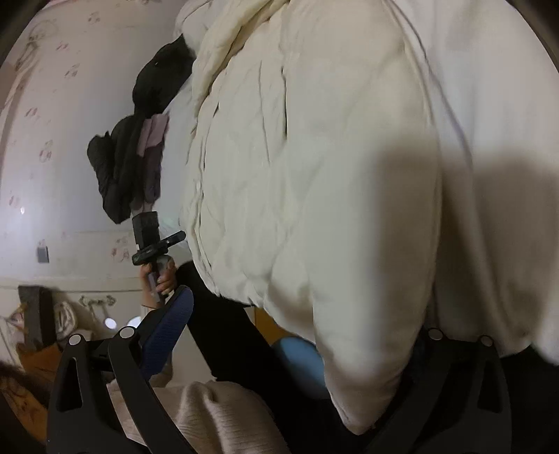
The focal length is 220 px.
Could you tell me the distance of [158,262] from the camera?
335 millimetres

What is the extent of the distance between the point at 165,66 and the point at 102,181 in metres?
0.479

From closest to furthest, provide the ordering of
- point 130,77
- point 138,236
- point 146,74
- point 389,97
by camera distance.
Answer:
point 389,97 → point 138,236 → point 146,74 → point 130,77

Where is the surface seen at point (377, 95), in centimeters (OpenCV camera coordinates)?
(4.8, -6.4, 8.3)

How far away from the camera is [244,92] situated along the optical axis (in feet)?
0.654

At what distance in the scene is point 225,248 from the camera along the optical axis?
257 mm

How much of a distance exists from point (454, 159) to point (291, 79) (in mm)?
128

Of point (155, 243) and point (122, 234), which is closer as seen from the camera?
point (155, 243)

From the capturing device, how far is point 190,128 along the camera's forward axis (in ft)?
1.948

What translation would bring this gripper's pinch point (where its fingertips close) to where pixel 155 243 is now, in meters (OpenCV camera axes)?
(-0.217, -0.008, 0.204)

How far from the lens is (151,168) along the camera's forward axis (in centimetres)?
61.2

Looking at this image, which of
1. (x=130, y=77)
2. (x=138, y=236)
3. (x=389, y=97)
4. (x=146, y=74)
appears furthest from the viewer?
(x=130, y=77)

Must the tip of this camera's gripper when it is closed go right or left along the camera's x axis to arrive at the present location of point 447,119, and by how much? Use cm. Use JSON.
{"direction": "right", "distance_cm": 6.8}

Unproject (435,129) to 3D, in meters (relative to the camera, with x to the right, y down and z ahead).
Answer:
(0.065, -0.040, 0.065)

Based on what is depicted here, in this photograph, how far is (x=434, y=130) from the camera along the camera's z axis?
2.56 inches

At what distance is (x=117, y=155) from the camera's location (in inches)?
20.71

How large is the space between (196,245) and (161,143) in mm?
515

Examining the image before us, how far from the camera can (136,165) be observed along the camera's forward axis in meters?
0.571

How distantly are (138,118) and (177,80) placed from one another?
0.215m

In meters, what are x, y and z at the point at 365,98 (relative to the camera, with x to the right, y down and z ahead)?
(0.044, -0.065, 0.089)

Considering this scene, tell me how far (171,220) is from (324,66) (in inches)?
23.36

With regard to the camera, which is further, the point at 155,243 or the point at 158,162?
the point at 158,162

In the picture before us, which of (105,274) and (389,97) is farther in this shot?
(105,274)

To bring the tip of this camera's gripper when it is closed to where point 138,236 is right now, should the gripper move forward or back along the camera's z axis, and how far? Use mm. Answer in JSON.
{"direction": "forward", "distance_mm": 197}

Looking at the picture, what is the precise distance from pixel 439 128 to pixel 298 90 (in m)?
0.102

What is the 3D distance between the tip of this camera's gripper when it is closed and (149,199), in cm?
68.5

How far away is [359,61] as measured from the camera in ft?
0.285
